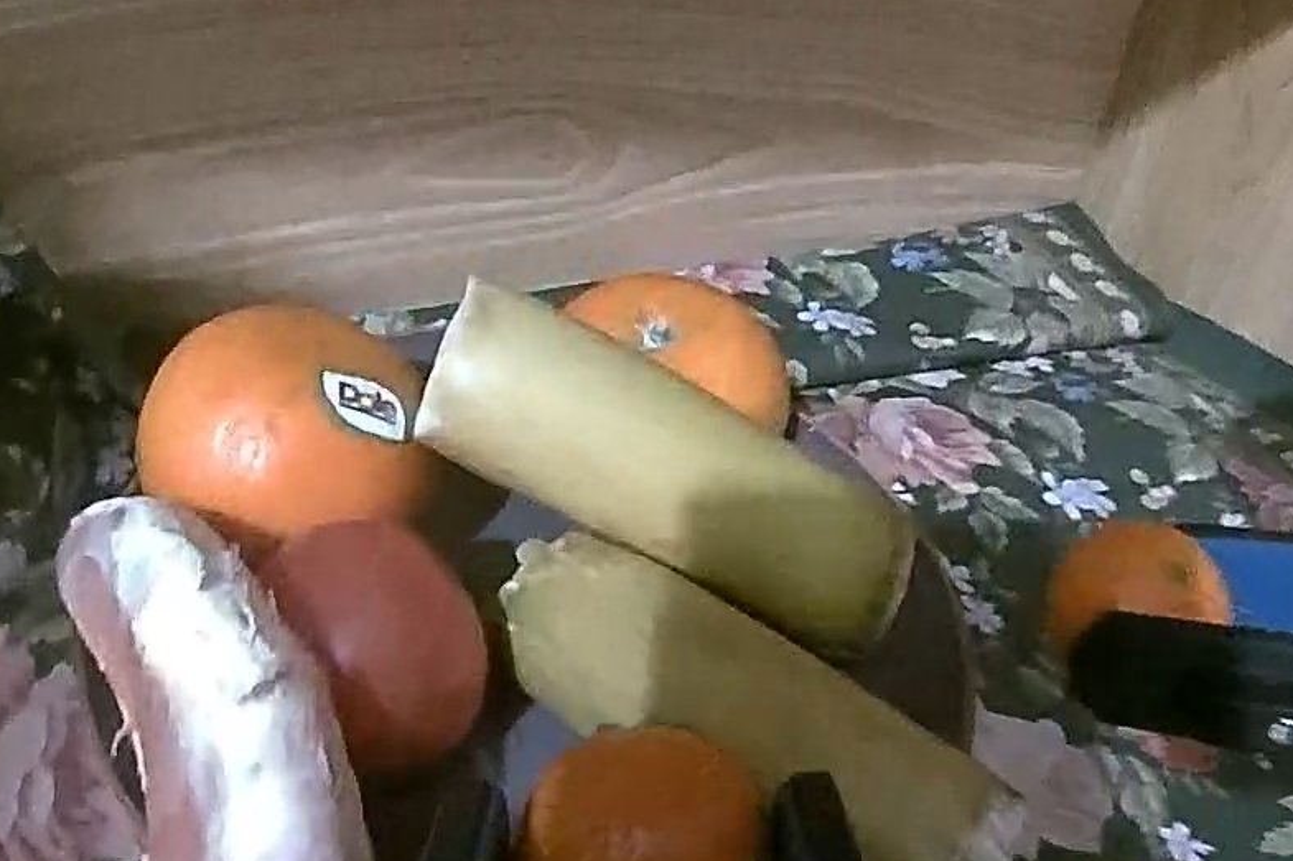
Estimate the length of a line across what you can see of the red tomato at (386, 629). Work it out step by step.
Real size ≈ 4.5 cm
Endpoints: (334, 522), (447, 753)
Apparent size = √((447 - 334)² + (753 - 522)²) = 257 px
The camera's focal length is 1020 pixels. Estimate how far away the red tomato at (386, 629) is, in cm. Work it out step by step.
Distance from the camera = focal length × real size / apparent size = 1020 × 4.5 / 257 = 17.9 cm
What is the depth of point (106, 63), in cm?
23.1
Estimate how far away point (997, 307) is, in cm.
37.0
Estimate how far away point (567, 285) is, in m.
0.35
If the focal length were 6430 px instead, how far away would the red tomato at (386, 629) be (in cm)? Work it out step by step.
Distance from the camera = focal length × real size / apparent size = 6430 × 4.5 / 257 = 112.6 cm
